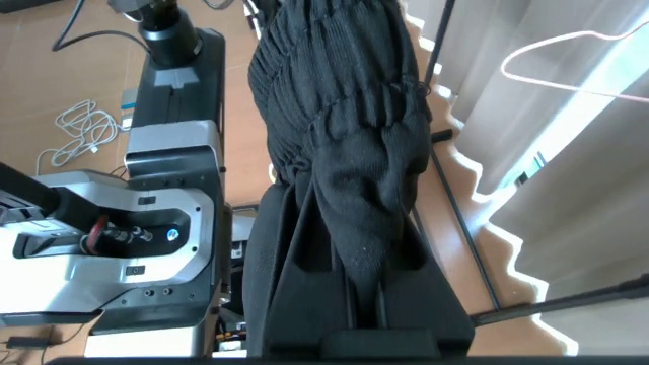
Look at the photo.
depth check: the spot at pixel (140, 57) beyond the spot at pixel (258, 189)? Answer yes or no. Yes
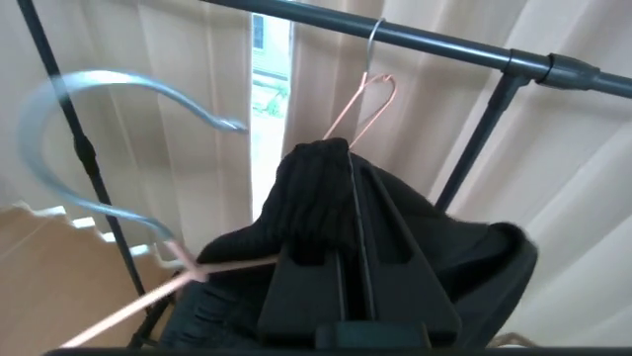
depth check: the spot at pixel (135, 33) beyond the spot at pixel (56, 253)? Answer yes or no. No
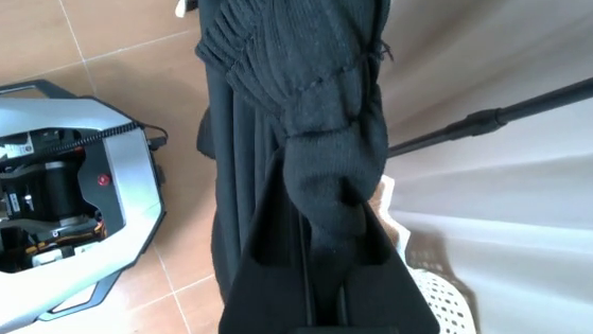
depth check: the spot at pixel (81, 113) beyond the spot at pixel (103, 49)? Answer yes or no. No
